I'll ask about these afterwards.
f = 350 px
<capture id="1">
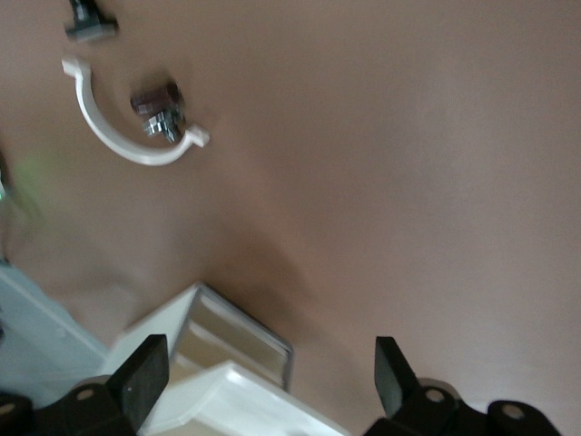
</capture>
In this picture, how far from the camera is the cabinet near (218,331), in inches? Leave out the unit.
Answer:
27.4
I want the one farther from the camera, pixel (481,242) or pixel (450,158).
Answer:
pixel (481,242)
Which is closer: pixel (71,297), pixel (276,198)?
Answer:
pixel (276,198)
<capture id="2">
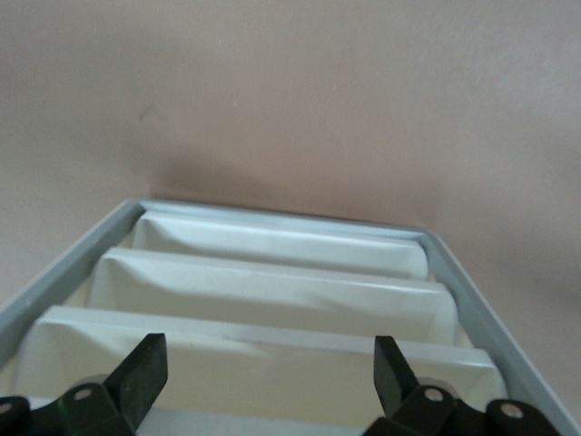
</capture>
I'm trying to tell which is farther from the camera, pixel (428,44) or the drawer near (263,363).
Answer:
pixel (428,44)
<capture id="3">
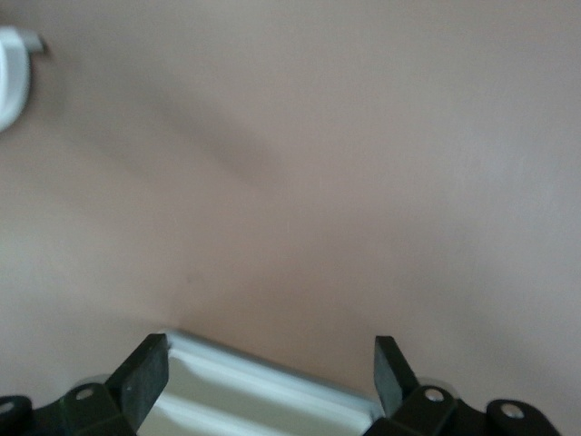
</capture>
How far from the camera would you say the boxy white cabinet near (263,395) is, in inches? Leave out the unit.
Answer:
15.9
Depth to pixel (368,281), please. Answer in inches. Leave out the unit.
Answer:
14.7
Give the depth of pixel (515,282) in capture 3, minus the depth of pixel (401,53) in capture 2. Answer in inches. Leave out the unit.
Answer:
3.7
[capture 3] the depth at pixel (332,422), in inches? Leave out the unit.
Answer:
16.0
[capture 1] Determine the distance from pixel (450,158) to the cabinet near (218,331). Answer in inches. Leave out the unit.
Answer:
20.5
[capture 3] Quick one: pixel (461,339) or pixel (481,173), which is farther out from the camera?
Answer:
pixel (461,339)
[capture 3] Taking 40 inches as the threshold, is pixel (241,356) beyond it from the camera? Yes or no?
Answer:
no
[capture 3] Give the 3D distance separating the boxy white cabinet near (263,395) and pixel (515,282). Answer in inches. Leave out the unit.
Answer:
11.8
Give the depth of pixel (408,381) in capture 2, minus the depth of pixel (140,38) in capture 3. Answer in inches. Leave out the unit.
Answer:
-7.8
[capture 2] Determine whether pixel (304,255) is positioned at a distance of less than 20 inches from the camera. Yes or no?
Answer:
yes
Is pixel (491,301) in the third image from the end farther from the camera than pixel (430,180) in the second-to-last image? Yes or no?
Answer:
yes
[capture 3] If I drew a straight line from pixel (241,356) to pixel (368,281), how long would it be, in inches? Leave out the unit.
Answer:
6.9
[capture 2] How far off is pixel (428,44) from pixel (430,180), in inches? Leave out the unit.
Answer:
4.3
